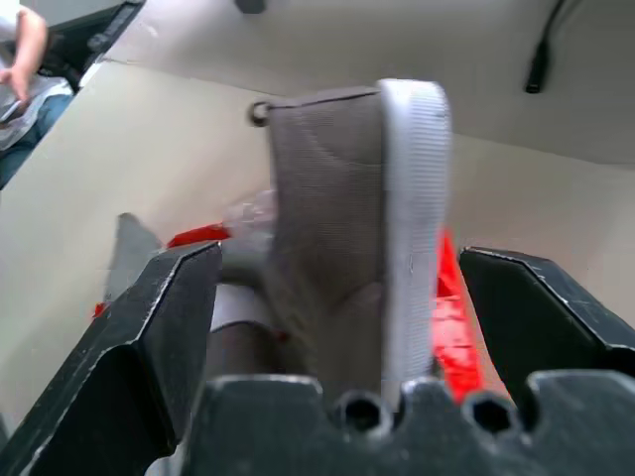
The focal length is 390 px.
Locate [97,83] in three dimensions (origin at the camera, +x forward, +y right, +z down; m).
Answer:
(0.587, -0.325, -0.234)

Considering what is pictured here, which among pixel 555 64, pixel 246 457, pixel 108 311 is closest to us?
pixel 246 457

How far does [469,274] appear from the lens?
9.5cm

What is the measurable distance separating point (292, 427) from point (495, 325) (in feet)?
0.186

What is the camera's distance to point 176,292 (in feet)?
0.231

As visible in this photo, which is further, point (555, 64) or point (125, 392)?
point (555, 64)

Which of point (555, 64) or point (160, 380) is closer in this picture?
point (160, 380)

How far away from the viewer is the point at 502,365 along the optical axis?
0.081m

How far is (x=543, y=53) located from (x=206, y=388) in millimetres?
289

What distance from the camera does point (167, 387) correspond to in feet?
0.208

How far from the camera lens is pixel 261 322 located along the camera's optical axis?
0.175 m

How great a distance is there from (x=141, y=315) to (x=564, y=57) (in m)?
0.283

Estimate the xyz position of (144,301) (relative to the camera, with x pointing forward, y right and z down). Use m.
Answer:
(0.066, -0.028, 0.011)

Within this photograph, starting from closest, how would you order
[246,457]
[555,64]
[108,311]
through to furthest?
1. [246,457]
2. [108,311]
3. [555,64]

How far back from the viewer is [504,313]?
0.081m

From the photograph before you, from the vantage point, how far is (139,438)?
0.201 feet

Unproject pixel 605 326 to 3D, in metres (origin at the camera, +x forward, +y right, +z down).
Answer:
(0.061, 0.046, 0.014)

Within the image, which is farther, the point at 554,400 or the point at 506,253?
the point at 506,253

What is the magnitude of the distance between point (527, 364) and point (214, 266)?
0.228 feet

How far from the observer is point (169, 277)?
0.071m

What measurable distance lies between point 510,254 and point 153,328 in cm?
7.1

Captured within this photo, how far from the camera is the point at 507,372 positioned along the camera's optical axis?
3.12 inches

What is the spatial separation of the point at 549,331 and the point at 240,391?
0.054 meters
